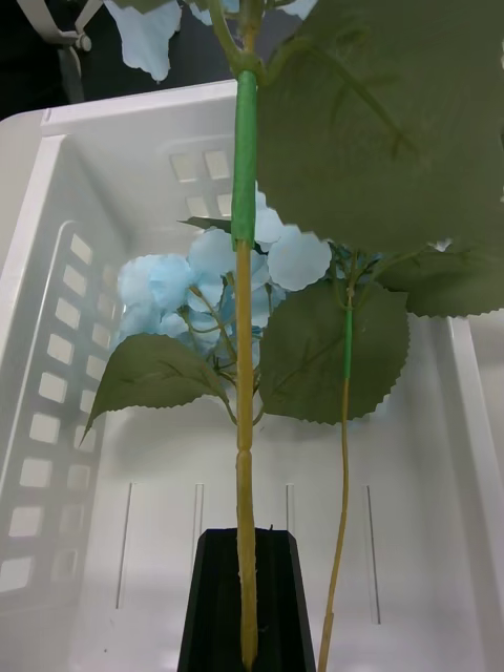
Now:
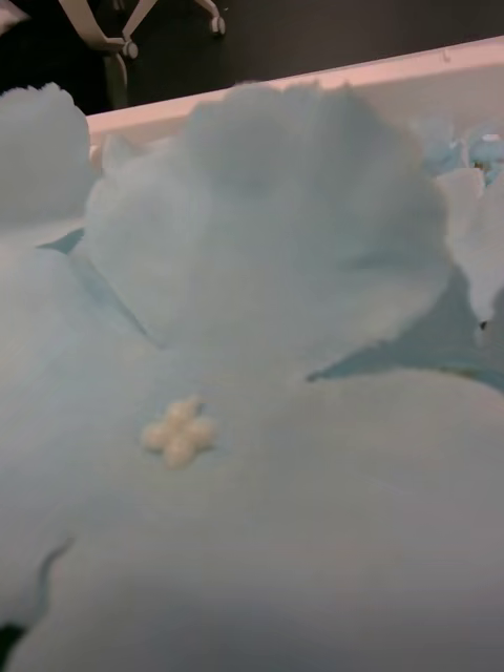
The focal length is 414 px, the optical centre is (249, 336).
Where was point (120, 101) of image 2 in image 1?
[76, 95]
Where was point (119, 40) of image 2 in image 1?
[72, 33]
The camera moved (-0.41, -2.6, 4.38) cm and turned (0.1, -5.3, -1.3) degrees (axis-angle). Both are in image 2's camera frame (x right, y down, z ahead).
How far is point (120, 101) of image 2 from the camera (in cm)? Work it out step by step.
Same point in image 1: (76, 95)
Lens distortion: small
With the camera's turn undone = (76, 95) rotated by (-0.1, 5.3, 1.3) degrees = (125, 100)
Parallax in x = 125 − 120 = 5 px, too small to triangulate
Estimated depth ≈ 94.3 cm
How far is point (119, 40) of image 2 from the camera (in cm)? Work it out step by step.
Same point in image 1: (72, 33)
Lens distortion: too large to triangulate
Estimated depth ≈ 81.1 cm
